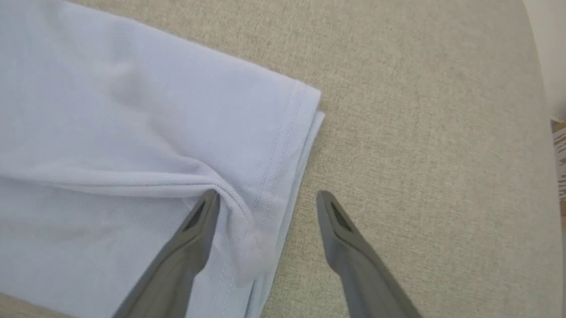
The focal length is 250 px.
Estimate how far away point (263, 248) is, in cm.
13.8
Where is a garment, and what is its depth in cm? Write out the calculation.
Pixel: (112, 120)
Edge pixels: (55, 310), (144, 25)
Span in pixels = √((144 - 55)² + (310 - 25)²) = 299 px
Real span ≈ 17.1 cm
Distance = focal length · real span / span in pixels = 250 · 17.1 / 299 = 14.3 cm
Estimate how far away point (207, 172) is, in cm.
13.8
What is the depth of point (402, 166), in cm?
17.1
